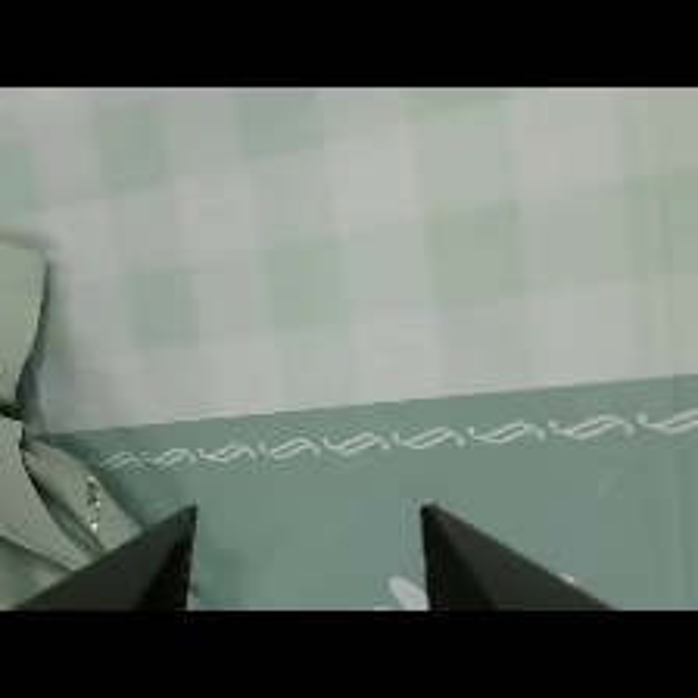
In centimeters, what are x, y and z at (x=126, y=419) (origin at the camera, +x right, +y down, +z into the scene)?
(-9.6, 1.7, 39.0)

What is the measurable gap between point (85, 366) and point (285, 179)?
152 millimetres

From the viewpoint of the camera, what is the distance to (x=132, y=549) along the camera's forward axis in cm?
16.0

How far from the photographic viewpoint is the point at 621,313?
29.8cm

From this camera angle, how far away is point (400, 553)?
348 mm

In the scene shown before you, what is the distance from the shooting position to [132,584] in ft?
0.470

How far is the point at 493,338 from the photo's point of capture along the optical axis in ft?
1.040

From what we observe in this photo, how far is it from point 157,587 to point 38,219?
0.285 metres

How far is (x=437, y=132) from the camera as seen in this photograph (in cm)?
30.7

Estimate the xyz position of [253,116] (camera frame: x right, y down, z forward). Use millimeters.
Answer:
(-23, -127, 333)

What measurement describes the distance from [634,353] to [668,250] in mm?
43

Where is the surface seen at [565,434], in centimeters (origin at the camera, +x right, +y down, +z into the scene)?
(11.6, 2.0, 31.5)

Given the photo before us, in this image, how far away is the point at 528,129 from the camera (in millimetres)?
295

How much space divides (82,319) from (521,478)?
241mm

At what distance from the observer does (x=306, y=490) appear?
1.181ft

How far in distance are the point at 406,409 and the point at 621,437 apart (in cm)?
9.3

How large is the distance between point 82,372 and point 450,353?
20.1 centimetres

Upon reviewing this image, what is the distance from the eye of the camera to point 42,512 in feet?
1.378
